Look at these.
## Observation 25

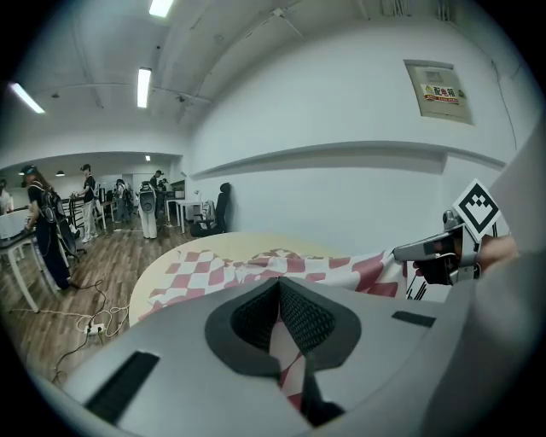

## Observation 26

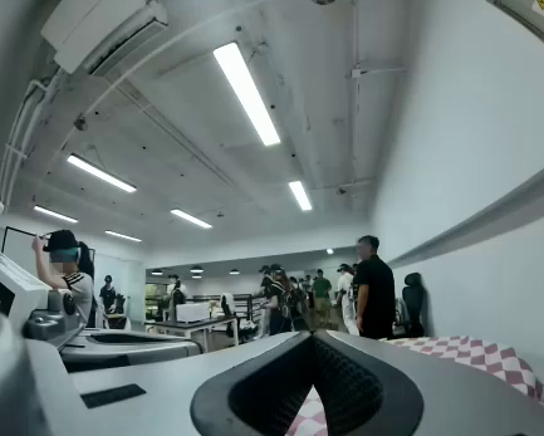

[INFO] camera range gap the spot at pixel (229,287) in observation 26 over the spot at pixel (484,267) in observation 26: 5.16 m
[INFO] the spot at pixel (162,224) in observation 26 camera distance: 6.43 m
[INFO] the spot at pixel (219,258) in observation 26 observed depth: 5.75 m
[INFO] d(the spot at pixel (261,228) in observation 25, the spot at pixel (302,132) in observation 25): 1.20 m
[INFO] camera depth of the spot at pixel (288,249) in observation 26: 5.15 m
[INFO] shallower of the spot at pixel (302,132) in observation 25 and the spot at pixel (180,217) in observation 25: The spot at pixel (302,132) in observation 25
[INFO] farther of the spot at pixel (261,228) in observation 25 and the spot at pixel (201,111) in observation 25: The spot at pixel (201,111) in observation 25
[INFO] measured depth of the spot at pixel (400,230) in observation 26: 2.22 m
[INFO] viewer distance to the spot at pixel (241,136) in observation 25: 1.55 m
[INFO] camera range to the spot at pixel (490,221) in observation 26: 0.71 m
